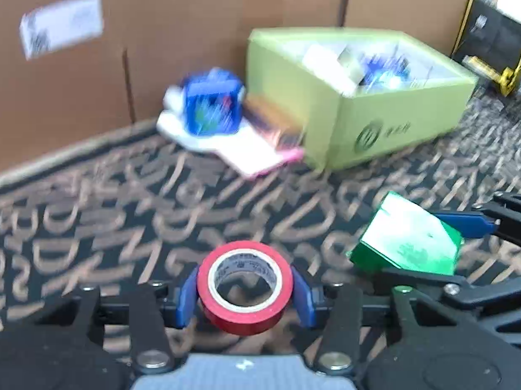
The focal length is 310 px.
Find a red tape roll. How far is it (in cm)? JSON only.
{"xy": [247, 320], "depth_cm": 12.0}
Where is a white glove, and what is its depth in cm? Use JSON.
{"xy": [243, 149], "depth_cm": 30.2}
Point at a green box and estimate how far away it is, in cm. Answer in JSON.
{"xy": [406, 237], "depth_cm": 16.7}
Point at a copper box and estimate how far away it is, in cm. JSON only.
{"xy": [272, 120], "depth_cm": 29.8}
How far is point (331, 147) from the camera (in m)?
0.273
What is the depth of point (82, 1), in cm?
22.4
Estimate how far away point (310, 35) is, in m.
0.359
